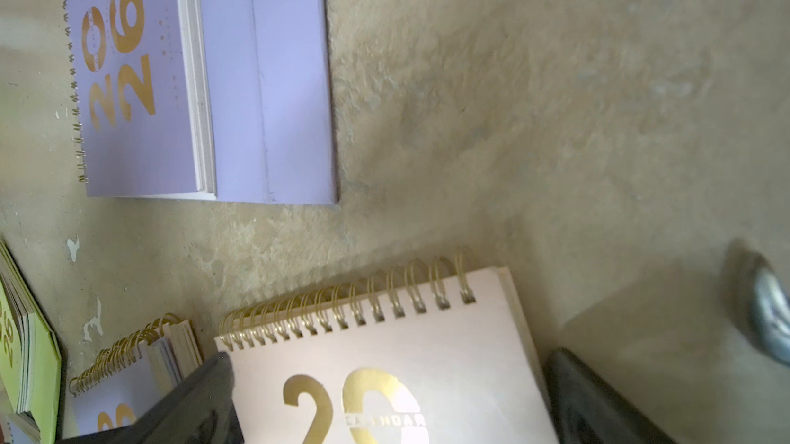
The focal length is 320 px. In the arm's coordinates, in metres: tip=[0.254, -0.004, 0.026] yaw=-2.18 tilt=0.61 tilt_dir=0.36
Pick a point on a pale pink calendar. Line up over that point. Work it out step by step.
Pale pink calendar: pixel (380, 395)
Where the gripper would land: (406, 350)
Error right in the image ≈ -0.010 m
Error up in the image ≈ -0.019 m
Image right, in the arm's axes = (cos(yaw), sin(yaw)) = (cos(-2.18), sin(-2.18)) = (-0.572, -0.820)
Image up, in the arm's axes = (-sin(yaw), cos(yaw)) = (0.820, -0.572)
Move = error right * image right + error up * image up = -0.010 * (-0.572, -0.820) + (-0.019) * (0.820, -0.572) = (-0.010, 0.019) m
Target = tip + move = (0.254, -0.004) + (-0.010, 0.019) = (0.244, 0.015) m
Distance to move = sqrt((-0.010)^2 + 0.019^2) = 0.021 m
Already lined up (within 0.02 m)? 0.021 >= 0.02, so no
